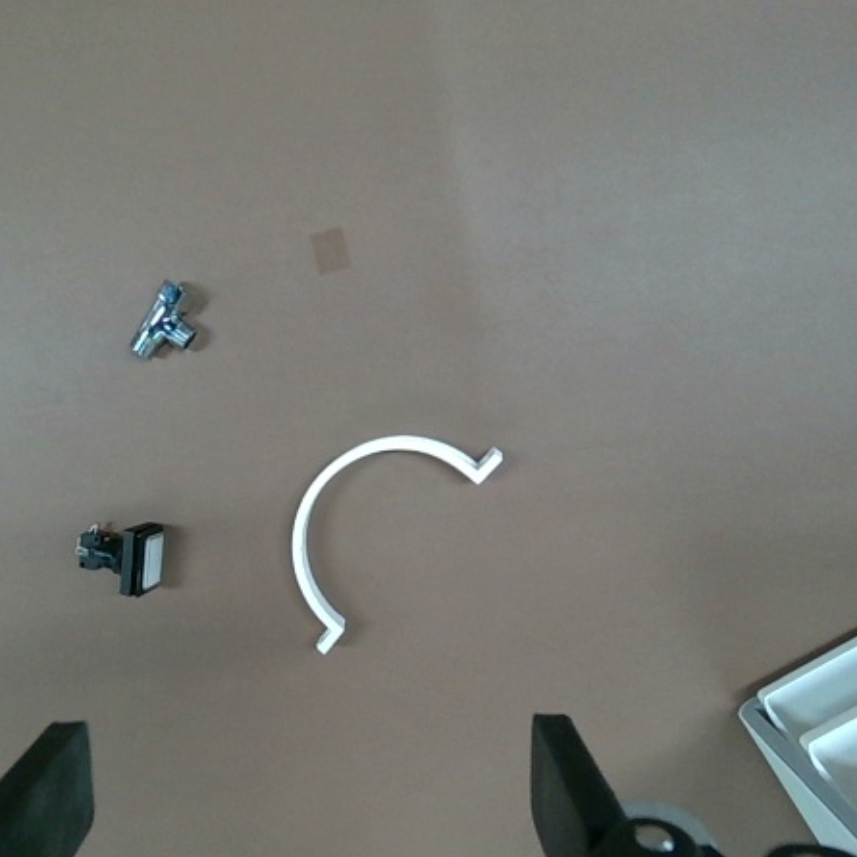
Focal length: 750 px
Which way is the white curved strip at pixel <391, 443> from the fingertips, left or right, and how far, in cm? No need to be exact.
right 3
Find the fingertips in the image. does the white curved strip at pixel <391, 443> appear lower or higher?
higher
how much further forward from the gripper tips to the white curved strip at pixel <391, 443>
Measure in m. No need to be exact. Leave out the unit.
0.39
